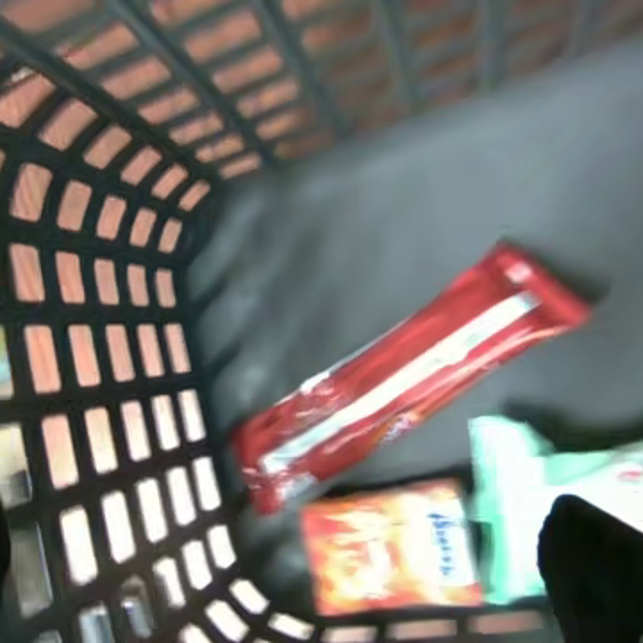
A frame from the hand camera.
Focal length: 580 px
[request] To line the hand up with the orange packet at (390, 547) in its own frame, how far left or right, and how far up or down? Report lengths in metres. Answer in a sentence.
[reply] The alignment correction needed for the orange packet at (390, 547) in the end effector's frame is 0.053 m to the right and 0.131 m down.
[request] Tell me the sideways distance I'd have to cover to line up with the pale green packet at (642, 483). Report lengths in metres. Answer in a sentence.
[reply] The lateral move that lines the hand up with the pale green packet at (642, 483) is 0.143 m to the right.
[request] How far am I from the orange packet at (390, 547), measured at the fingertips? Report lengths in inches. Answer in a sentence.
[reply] The distance separating the orange packet at (390, 547) from the fingertips is 7.2 in.
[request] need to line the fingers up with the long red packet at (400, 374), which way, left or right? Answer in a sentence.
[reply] Compared with the jaws, the long red packet at (400, 374) is off to the right.
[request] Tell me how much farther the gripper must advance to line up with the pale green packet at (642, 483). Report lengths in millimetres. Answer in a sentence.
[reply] The approach depth from the fingertips to the pale green packet at (642, 483) is about 101 mm.
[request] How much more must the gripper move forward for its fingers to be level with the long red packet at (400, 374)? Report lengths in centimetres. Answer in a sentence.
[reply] Depth-wise, along the approach, the long red packet at (400, 374) lies in front of the fingers by 15.2 cm.
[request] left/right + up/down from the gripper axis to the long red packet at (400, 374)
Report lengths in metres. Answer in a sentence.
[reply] The sideways and vertical offset from the gripper's axis to the long red packet at (400, 374) is 0.058 m to the right and 0.062 m down.
